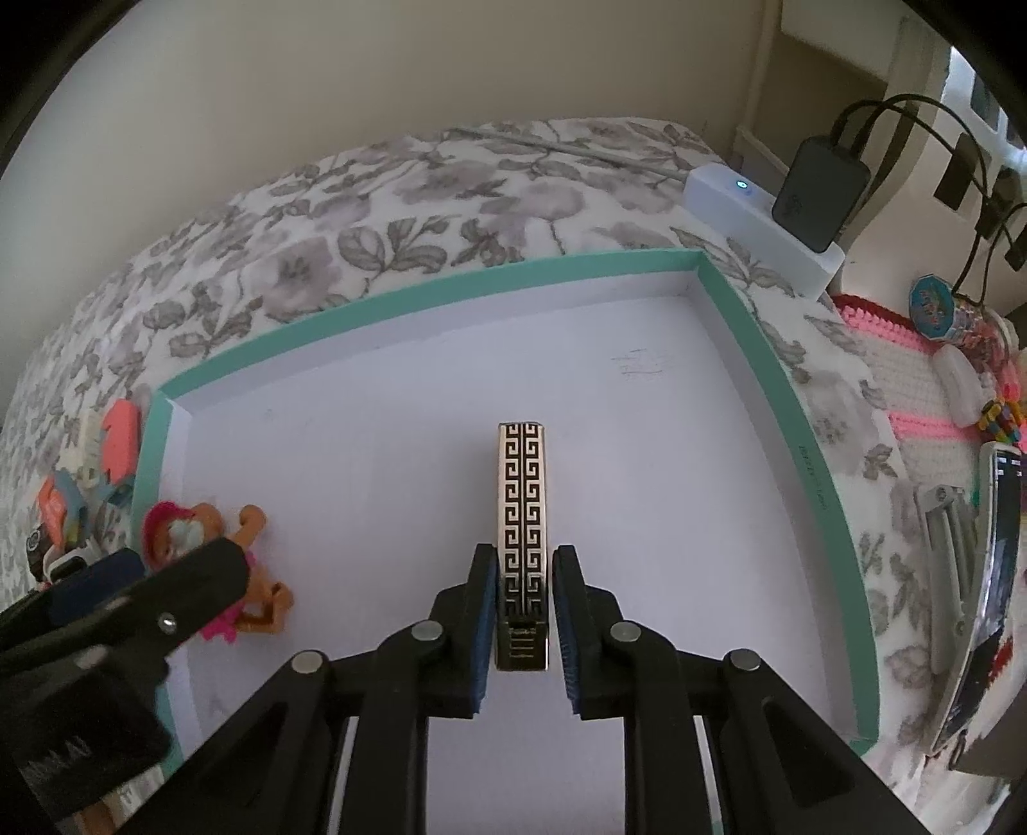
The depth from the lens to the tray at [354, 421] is 15.9 centimeters.
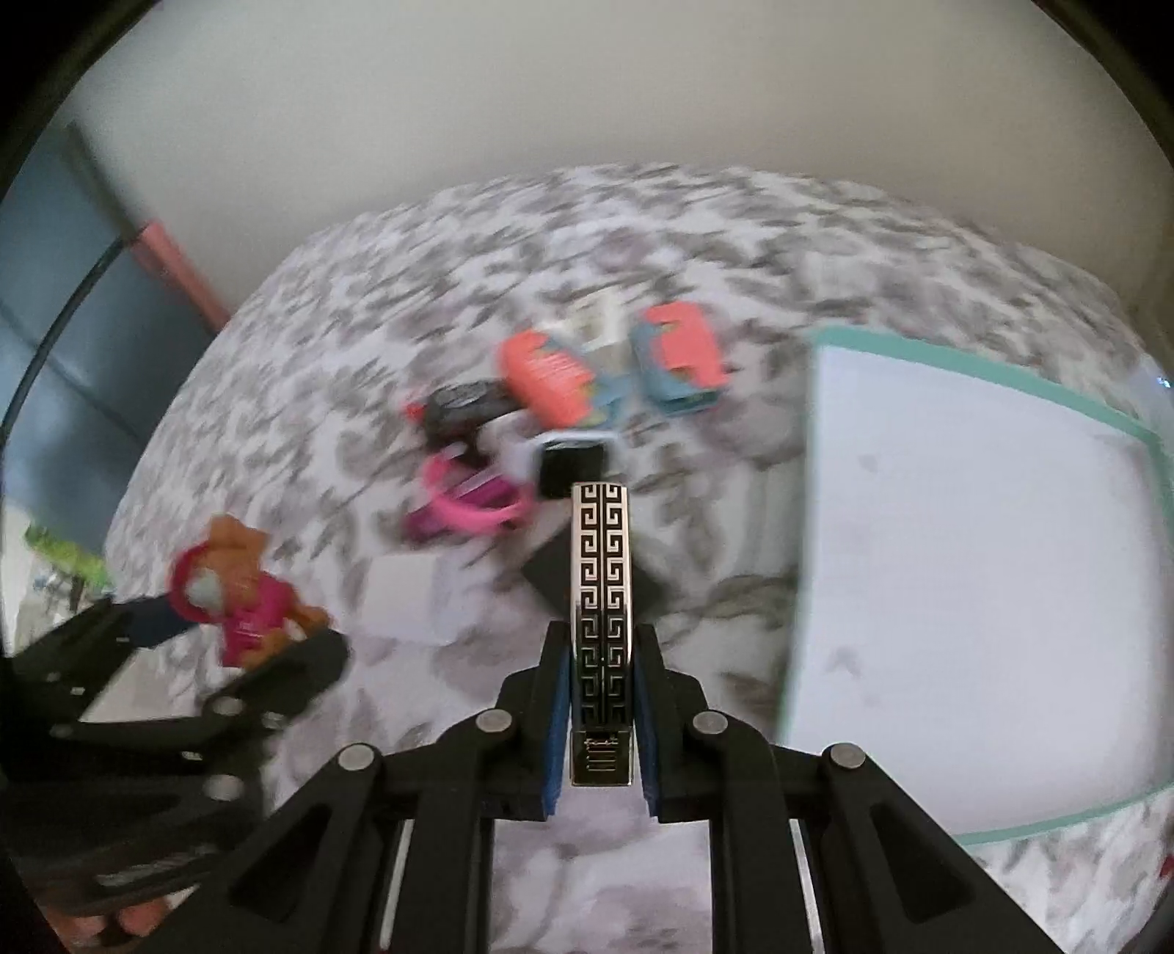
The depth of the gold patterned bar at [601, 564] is 12.0 centimeters.
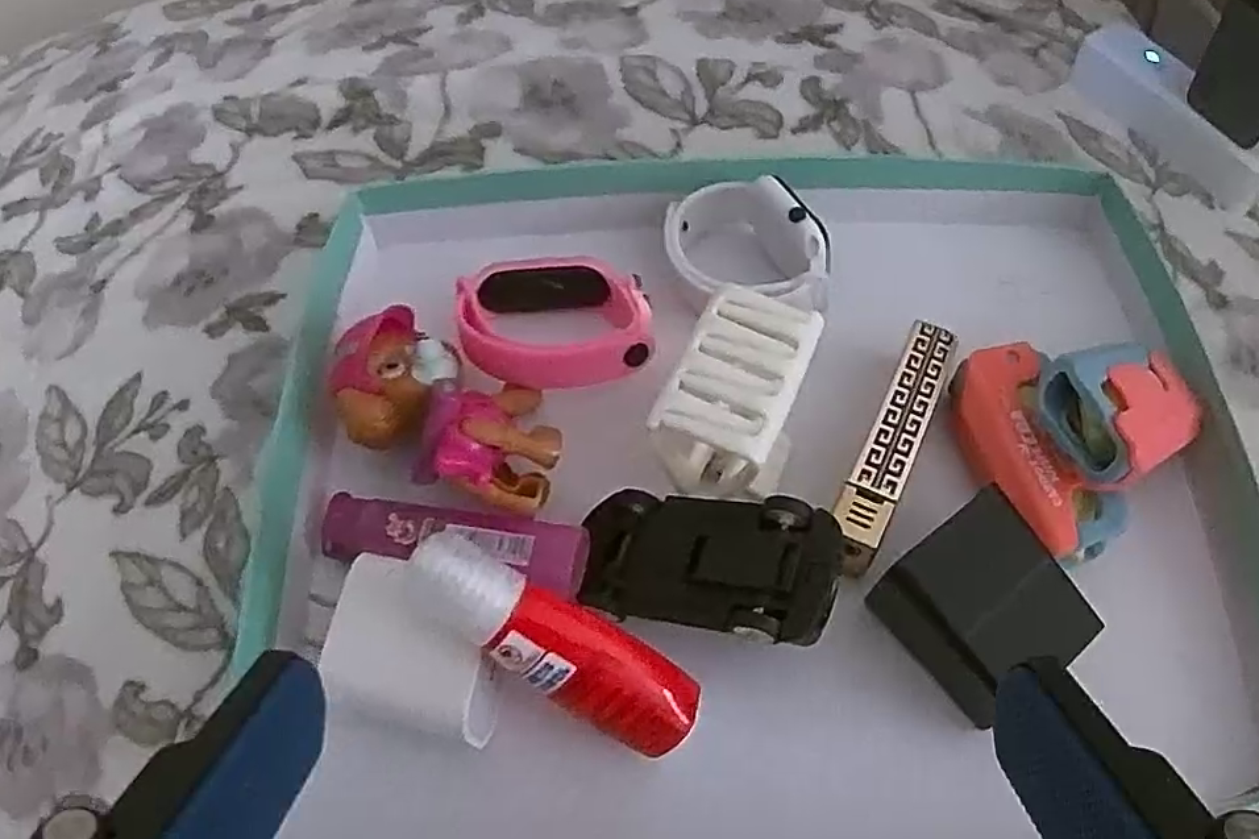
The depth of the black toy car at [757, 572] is 18.6 centimeters.
